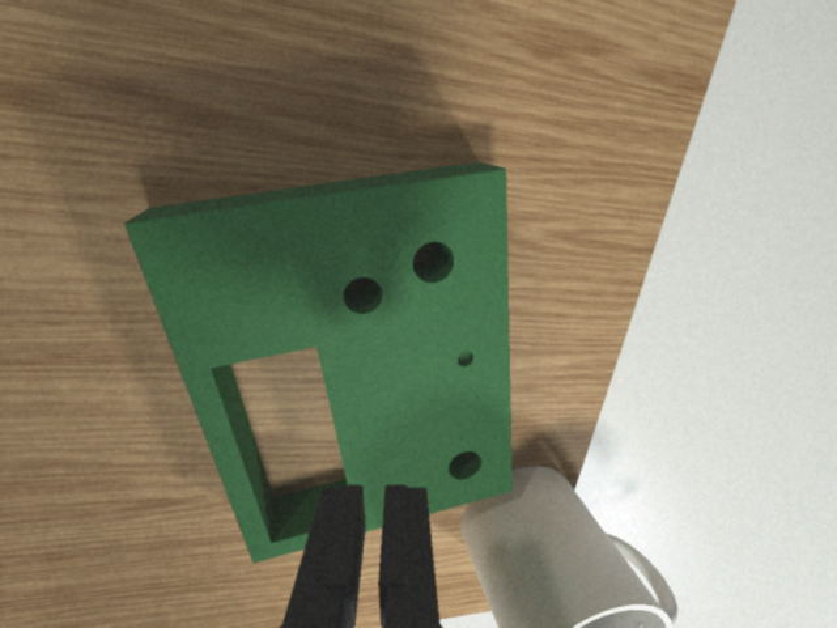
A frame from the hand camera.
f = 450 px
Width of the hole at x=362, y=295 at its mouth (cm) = 1.7
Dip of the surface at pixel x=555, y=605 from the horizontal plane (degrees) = 90
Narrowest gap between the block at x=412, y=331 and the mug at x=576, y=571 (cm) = 1.9
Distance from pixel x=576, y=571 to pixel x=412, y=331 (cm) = 15.0
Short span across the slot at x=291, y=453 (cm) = 4.3
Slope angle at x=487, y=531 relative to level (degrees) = 90
